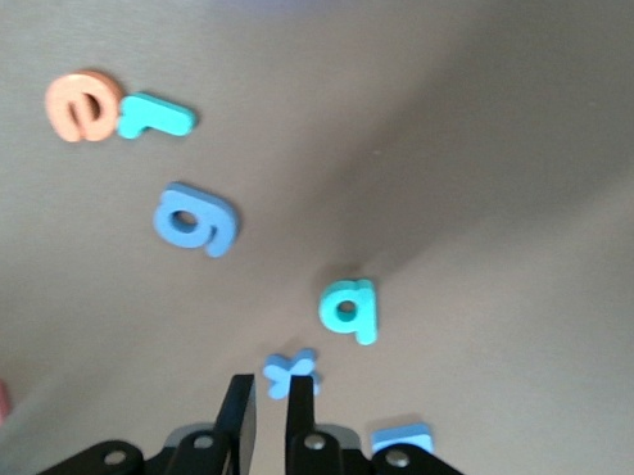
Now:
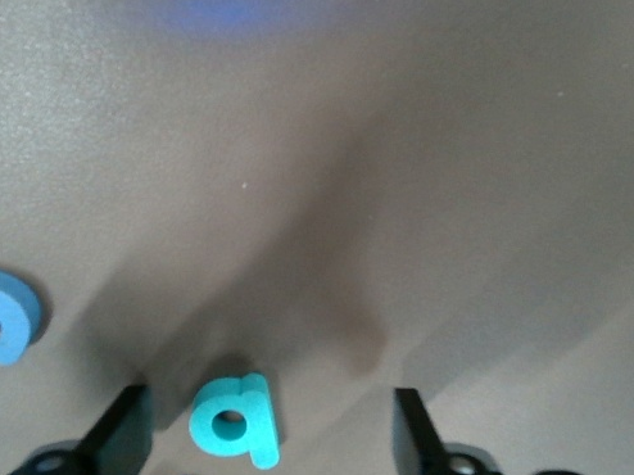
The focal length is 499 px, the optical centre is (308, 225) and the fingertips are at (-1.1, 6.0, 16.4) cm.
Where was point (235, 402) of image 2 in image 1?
[352, 295]
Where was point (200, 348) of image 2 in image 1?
[332, 257]
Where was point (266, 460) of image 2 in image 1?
[366, 338]
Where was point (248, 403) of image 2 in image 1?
[360, 297]
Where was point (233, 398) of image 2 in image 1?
[351, 292]
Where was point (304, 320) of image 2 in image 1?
[403, 243]
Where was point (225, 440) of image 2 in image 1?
[341, 322]
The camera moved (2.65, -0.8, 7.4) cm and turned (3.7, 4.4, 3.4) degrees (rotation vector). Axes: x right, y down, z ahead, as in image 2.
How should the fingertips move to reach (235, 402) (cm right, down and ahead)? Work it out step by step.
Same point in image 1: (352, 295)
Lens distortion: small
With the camera's turn undone = (352, 295) rotated by (-3.7, -4.4, -3.4) degrees = (319, 326)
Shift in x = 319 - 235 = 84 px
Pixels from centre = 319 - 308 = 11 px
Depth = (focal length × move right - pixels from centre × move ahead) / shift = (499 × 2.65 - 11 × 7.4) / 84 = (1322.35 - 81.4) / 84 = 1240.95 / 84 = 14.8 cm
Right of the camera = (x - centre x) × depth / focal length = (235 - 308) × 14.8 / 499 = -2.2 cm
Down from the camera = (y - centre y) × depth / focal length = (402 - 225) × 14.8 / 499 = 5.2 cm
From the fingertips = (right, down, depth) - fingertips = (-2.2, 5.2, 14.8) - (-1.1, 6.0, 16.4) = (-1.1, -0.8, -1.6) cm
If I closed now, would that point be between the fingertips? yes
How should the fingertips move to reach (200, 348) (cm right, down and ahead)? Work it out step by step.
Same point in image 1: (332, 257)
Lens distortion: small
With the camera's turn undone = (332, 257) rotated by (-3.7, -4.4, -3.4) degrees = (297, 289)
Shift in x = 297 - 200 = 97 px
Pixels from centre = 297 - 308 = -11 px
Depth = (focal length × move right - pixels from centre × move ahead) / shift = (499 × 2.65 - (-11) × 7.4) / 97 = (1322.35 - (-81.4)) / 97 = 1403.75 / 97 = 14.5 cm
Right of the camera = (x - centre x) × depth / focal length = (200 - 308) × 14.5 / 499 = -3.1 cm
Down from the camera = (y - centre y) × depth / focal length = (348 - 225) × 14.5 / 499 = 3.6 cm
From the fingertips = (right, down, depth) - fingertips = (-3.1, 3.6, 14.5) - (-1.1, 6.0, 16.4) = (-2.0, -2.4, -1.9) cm
If I closed now, would that point be between the fingertips? no
